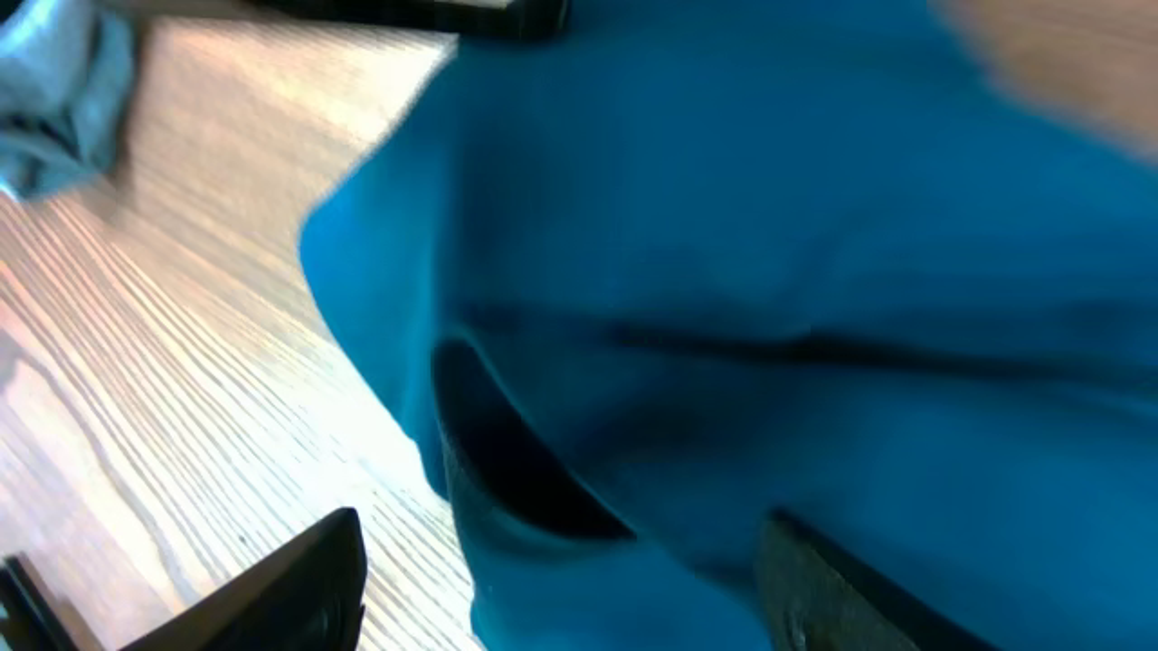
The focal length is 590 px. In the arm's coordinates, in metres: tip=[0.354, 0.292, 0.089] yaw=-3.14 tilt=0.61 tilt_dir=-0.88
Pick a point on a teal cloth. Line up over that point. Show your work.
Teal cloth: pixel (733, 279)
Going straight down, the gripper lands at: (701, 445)
Offset right in the image: about 0.011 m
Offset up in the image: about 0.051 m
Image right, in the arm's axes = (cos(yaw), sin(yaw)) = (cos(-3.14), sin(-3.14)) = (-1.000, -0.002)
Image up, in the arm's axes = (-sin(yaw), cos(yaw)) = (0.002, -1.000)
Move = offset right * image right + offset up * image up = 0.011 * (-1.000, -0.002) + 0.051 * (0.002, -1.000) = (-0.011, -0.051) m
Goal = tip + move = (0.354, 0.292) + (-0.011, -0.051) = (0.343, 0.241) m
Distance to move = sqrt((-0.011)^2 + (-0.051)^2) = 0.052 m
Lined up before moving (within 0.02 m)? 0.052 >= 0.02, so no
